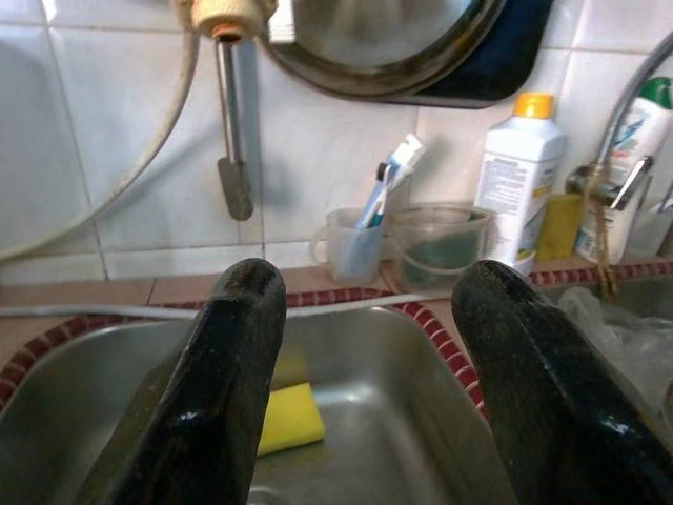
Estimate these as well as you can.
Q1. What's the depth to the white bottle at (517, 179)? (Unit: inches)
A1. 18.4

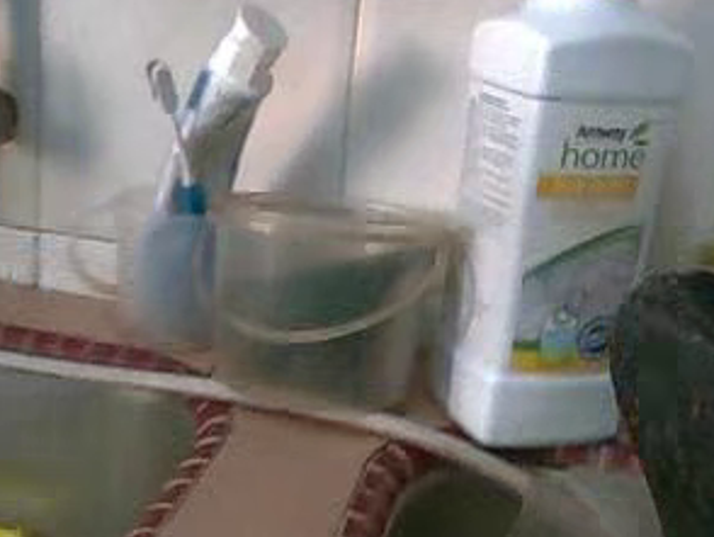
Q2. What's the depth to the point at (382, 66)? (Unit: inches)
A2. 20.6

